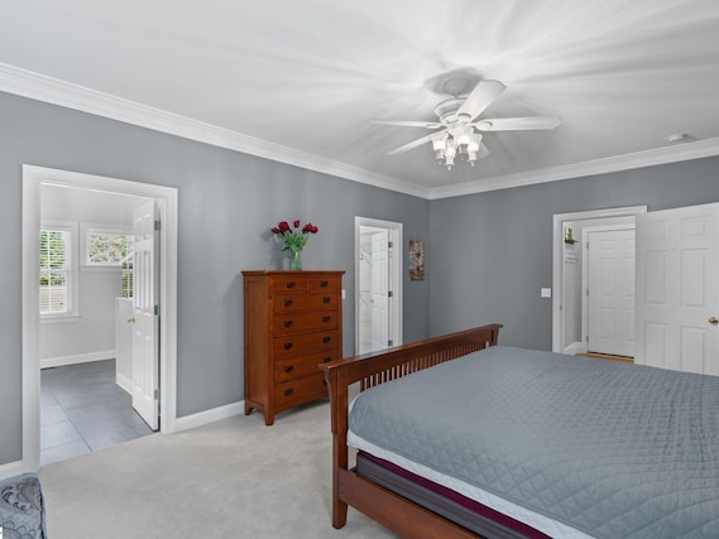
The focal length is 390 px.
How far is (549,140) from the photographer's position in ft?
12.0

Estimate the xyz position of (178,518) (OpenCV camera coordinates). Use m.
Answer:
(-0.99, 1.36, 2.16)

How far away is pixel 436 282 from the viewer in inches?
229

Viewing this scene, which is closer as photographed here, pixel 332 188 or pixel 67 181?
pixel 67 181

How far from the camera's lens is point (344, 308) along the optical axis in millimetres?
4683

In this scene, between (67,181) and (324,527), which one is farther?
(67,181)

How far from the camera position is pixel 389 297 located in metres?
5.46

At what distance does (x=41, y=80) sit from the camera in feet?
8.51

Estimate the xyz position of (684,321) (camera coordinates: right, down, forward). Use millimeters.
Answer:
(3081, 491, 3606)

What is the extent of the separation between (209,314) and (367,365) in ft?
6.29

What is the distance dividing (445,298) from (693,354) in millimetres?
2855

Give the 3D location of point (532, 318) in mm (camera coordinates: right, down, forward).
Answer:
(2176, 619, 4826)

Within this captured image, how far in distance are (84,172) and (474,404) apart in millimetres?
3009

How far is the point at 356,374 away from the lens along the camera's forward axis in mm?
2122

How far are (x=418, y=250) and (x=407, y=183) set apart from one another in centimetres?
99

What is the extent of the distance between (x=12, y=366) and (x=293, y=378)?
195cm

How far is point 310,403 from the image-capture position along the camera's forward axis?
3.94 m

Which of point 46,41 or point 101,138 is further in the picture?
point 101,138

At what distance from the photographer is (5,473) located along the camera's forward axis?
2534 millimetres

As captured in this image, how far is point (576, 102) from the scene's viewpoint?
9.32 feet

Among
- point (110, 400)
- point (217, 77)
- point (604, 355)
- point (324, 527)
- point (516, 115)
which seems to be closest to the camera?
point (324, 527)

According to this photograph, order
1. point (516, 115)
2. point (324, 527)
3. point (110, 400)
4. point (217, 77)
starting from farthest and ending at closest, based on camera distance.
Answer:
point (110, 400) > point (516, 115) > point (217, 77) > point (324, 527)

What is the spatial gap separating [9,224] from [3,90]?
0.84 m
